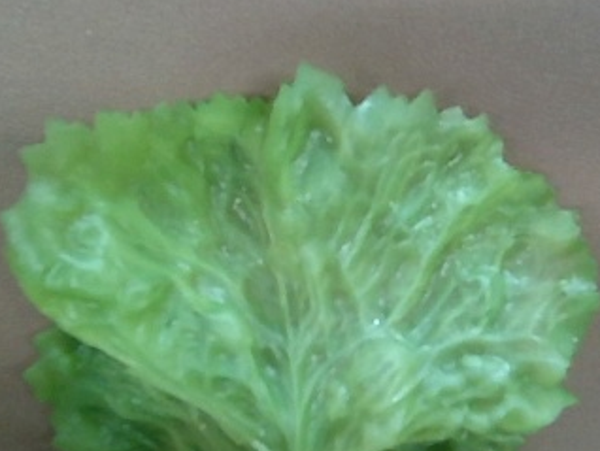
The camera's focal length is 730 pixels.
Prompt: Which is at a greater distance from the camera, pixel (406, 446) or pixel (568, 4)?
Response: I'd go with pixel (406, 446).

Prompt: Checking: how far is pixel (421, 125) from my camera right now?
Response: It's about 0.14 m away.

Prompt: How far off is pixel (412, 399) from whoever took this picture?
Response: Roughly 0.14 m.

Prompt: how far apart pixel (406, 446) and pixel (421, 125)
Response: I'd say 0.07 m.

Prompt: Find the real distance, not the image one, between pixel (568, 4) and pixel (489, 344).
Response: Roughly 0.07 m.

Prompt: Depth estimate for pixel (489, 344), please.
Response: 0.14 m from the camera.

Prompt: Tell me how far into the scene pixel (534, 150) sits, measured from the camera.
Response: 0.15 m, roughly.

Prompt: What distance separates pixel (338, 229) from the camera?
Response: I'd say 0.14 m.

